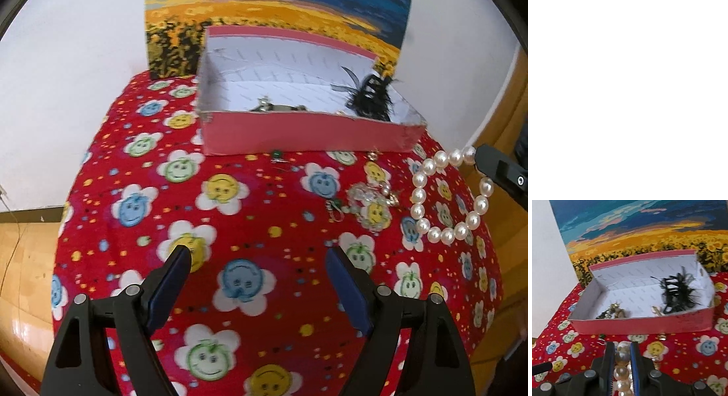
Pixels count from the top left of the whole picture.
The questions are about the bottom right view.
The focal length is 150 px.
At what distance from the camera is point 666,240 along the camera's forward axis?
0.36 m

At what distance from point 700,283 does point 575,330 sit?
0.32m

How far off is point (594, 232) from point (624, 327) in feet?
0.97

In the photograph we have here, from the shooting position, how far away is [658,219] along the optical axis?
33.3 cm

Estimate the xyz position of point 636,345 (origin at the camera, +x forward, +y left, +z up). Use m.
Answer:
(0.110, -0.005, -0.037)

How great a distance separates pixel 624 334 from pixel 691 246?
0.28 meters

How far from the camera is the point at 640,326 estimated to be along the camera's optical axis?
246mm

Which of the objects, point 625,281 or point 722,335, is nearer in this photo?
point 722,335

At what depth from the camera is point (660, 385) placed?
2.47 inches

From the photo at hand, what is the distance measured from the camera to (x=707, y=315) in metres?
0.21

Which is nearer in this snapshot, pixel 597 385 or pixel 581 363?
pixel 597 385

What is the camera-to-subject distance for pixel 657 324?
9.24 inches

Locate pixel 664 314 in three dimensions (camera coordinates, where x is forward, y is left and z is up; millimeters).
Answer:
(275, -67, -31)

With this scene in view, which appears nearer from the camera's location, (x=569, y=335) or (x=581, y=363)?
(x=581, y=363)

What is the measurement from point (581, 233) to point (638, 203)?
0.19 m

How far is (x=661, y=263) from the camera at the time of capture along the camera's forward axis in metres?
0.34

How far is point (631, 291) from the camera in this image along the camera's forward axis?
0.39 m
